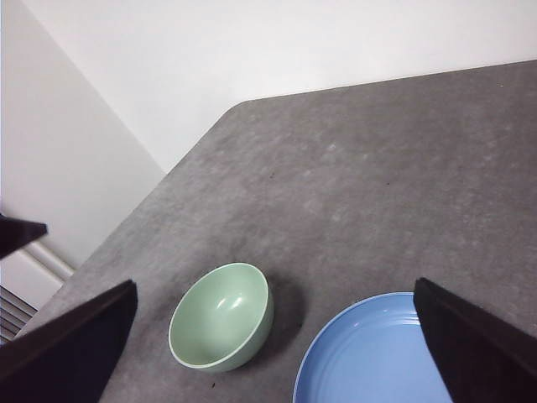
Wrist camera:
Horizontally in the photo, is the path from the green bowl at (221, 323) to the blue plate at (370, 356) to the right or to the left? right
Is the green bowl at (221, 323) thinner than 9 centimetres across? Write 1 for yes and 0 for no. 0
